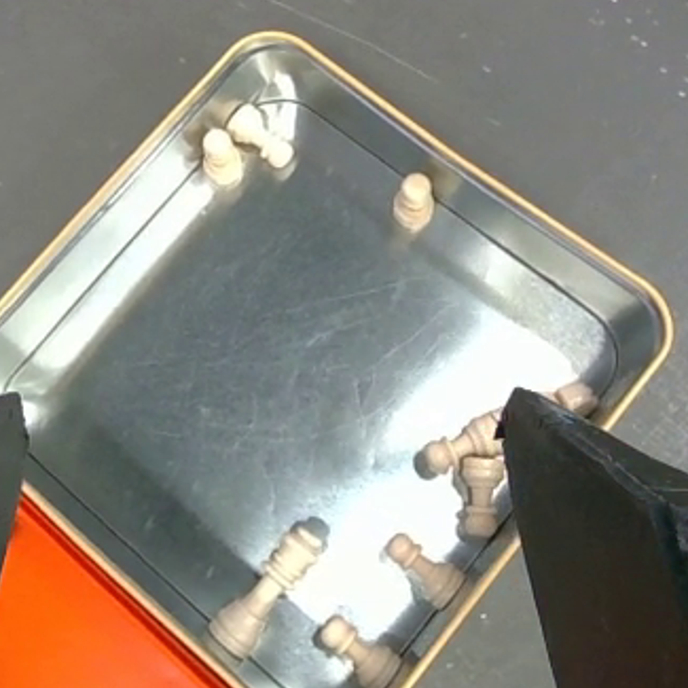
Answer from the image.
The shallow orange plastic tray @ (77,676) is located 20.3 cm from the end effector's fingertips.
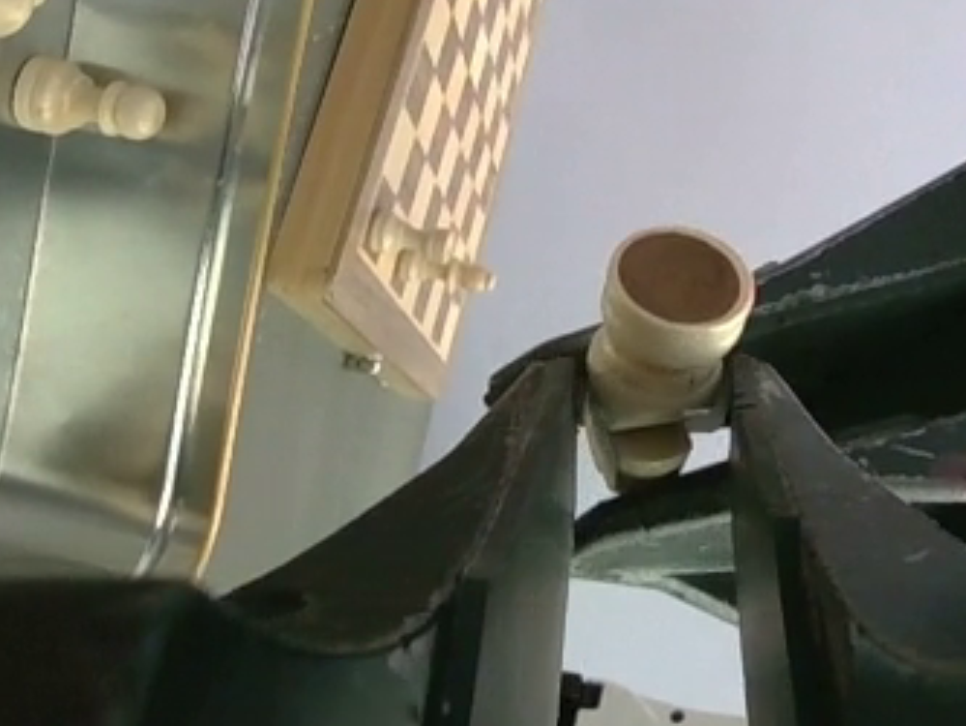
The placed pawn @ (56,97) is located 15.2 cm from the end effector's fingertips.
